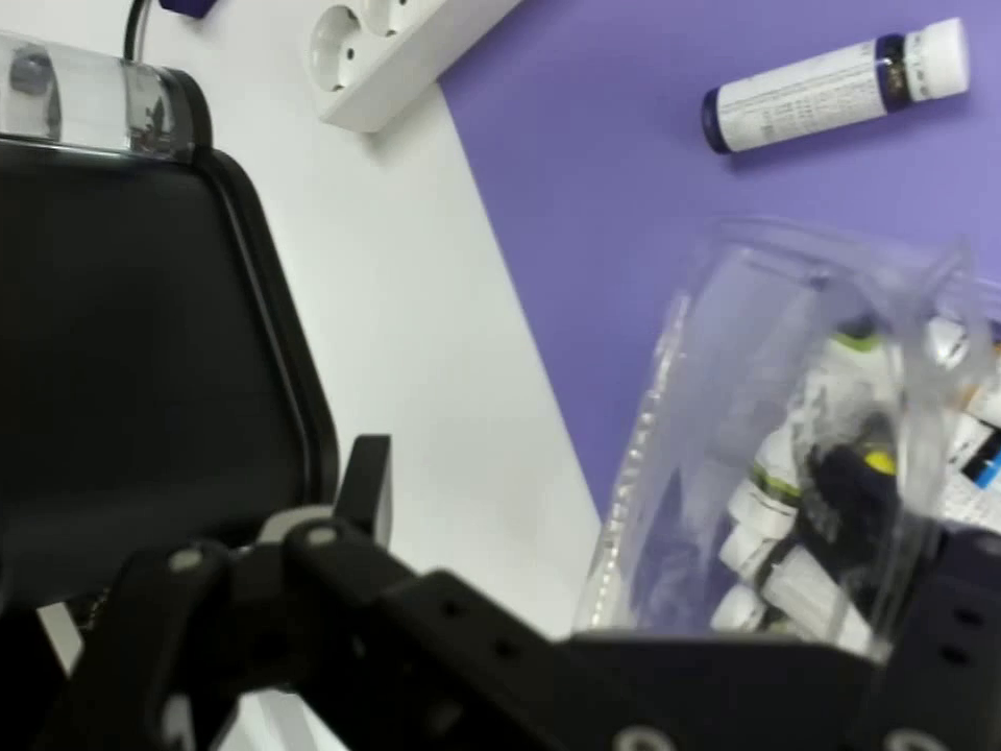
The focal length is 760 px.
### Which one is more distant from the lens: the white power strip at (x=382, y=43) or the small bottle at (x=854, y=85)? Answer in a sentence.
The white power strip lies farther out.

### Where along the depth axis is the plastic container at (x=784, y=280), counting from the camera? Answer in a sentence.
It's roughly 27.9 centimeters from the lens.

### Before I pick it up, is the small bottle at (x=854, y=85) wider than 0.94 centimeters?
Yes

